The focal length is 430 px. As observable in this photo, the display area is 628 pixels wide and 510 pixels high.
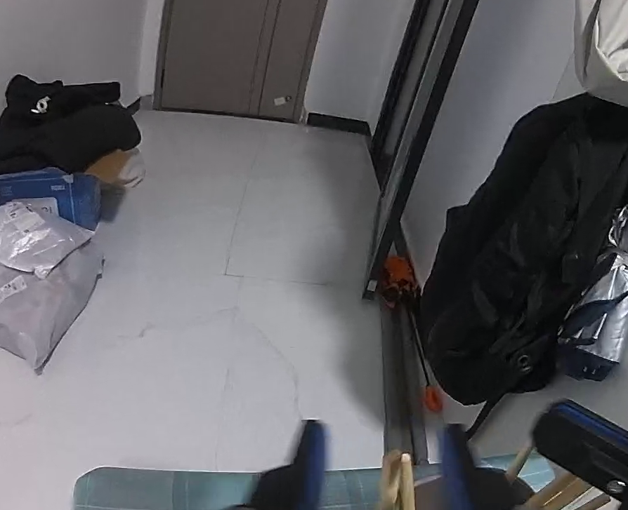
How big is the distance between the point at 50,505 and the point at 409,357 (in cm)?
88.4

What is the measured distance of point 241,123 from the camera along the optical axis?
2284 mm

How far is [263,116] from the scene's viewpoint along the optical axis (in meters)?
2.42

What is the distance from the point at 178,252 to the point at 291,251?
0.35m

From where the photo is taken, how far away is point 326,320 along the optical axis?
3.678ft

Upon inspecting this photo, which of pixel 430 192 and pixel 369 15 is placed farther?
pixel 369 15

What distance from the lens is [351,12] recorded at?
205.2 centimetres

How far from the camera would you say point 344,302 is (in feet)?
3.92

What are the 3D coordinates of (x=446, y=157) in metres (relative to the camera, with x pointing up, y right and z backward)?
(0.269, 0.342, -1.104)

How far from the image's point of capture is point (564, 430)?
0.12 metres

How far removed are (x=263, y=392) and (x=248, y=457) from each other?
16.4cm

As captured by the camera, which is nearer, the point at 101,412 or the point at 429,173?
the point at 101,412

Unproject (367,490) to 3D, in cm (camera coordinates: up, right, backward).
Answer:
(-19.7, 4.1, -32.6)

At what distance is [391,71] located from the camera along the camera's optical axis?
2.24 metres

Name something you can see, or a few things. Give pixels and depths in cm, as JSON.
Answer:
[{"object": "teal checked cloth", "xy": [149, 498], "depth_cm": 28.8}, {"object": "black coat", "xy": [528, 273], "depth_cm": 44.8}, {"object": "umbrella", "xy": [619, 280], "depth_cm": 38.5}]

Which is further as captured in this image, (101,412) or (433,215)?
(433,215)

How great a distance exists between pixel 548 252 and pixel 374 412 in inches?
23.90

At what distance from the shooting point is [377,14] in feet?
6.73
